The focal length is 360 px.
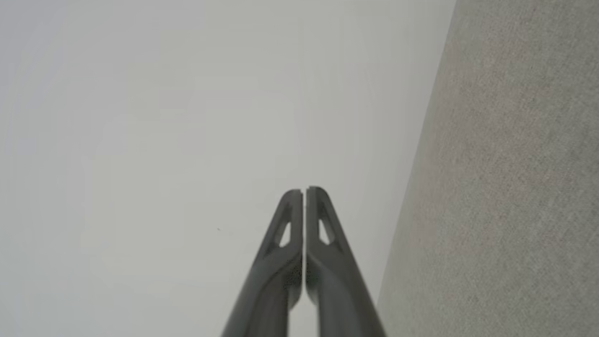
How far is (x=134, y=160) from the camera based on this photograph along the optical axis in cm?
63.7

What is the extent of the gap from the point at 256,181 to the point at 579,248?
549 millimetres

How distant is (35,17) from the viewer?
496mm

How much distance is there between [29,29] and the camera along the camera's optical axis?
1.656 ft

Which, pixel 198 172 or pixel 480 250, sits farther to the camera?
pixel 198 172

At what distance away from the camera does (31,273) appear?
30.25 inches

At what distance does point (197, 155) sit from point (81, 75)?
0.734 feet

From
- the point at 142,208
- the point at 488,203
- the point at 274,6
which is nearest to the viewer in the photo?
the point at 488,203

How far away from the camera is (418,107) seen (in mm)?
610

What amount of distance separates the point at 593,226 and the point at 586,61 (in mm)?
81

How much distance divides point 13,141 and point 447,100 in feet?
2.261

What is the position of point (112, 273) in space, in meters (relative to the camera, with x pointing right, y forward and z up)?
(-0.401, 0.783, -0.224)

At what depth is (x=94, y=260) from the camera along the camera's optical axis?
758 mm

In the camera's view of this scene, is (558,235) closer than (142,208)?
Yes

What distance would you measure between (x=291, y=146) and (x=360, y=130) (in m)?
0.127

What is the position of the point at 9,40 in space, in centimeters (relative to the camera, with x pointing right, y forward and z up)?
(-44.0, 51.1, 19.3)

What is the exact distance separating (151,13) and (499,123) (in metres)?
0.482

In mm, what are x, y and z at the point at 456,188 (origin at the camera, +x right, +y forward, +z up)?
(136, 313, -17)

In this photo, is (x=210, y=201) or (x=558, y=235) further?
(x=210, y=201)

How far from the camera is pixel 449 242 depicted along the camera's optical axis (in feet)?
1.076

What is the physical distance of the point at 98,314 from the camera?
85.0 centimetres

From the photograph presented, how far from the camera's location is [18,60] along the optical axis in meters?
0.529

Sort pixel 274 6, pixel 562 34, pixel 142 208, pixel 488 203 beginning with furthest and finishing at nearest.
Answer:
pixel 142 208 → pixel 274 6 → pixel 488 203 → pixel 562 34
